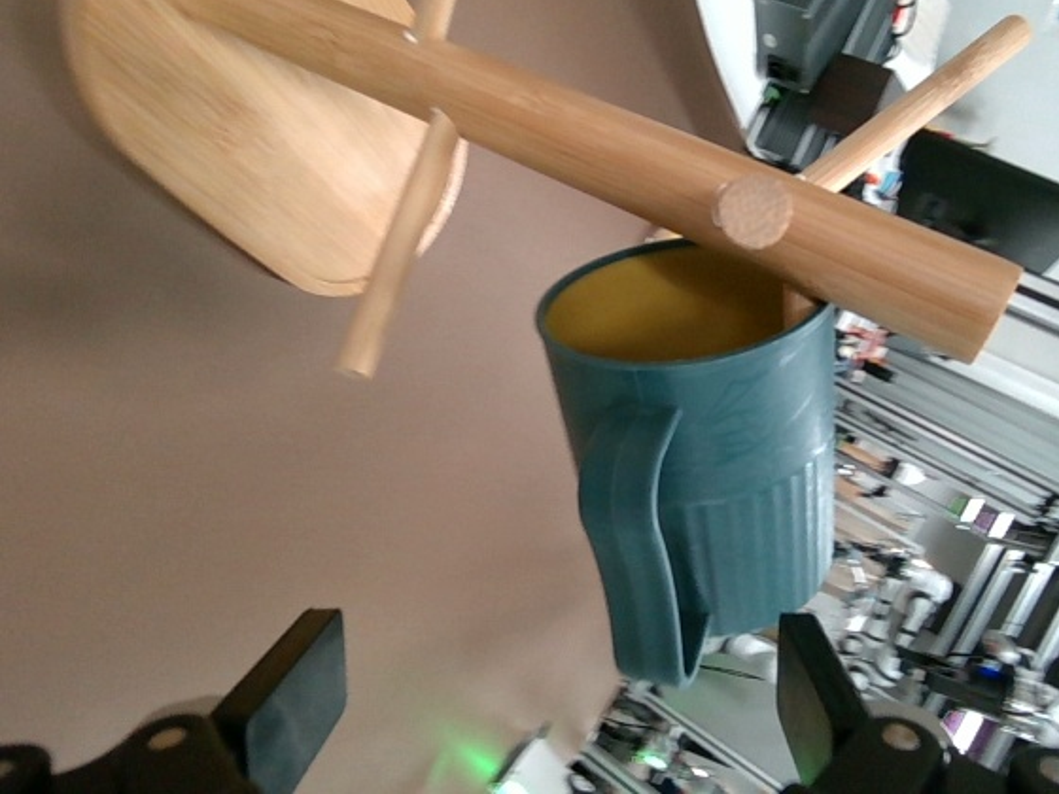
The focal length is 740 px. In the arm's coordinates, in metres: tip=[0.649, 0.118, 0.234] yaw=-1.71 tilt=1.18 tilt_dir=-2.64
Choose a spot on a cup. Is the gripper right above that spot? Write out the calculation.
Cup: at (694, 401)
Where the gripper would land: (1, 224)
Gap right in the picture: about 0.053 m
Gap up in the picture: about 0.025 m, ignoring height (the point only appears below the landing spot because of the viewpoint)
Picture right, in the arm's axes = (cos(yaw), sin(yaw)) = (cos(-1.71), sin(-1.71)) = (-0.139, -0.990)
Picture up, in the arm's axes = (-sin(yaw), cos(yaw)) = (0.990, -0.139)
Move = gap right * picture right + gap up * picture up = 0.053 * (-0.139, -0.990) + 0.025 * (0.990, -0.139) = (0.017, -0.056) m
Goal = tip + move = (0.649, 0.118) + (0.017, -0.056) = (0.666, 0.062) m
Distance to move = sqrt(0.017^2 + (-0.056)^2) = 0.059 m
Lined up (within 0.02 m)? 0.059 >= 0.02, so no
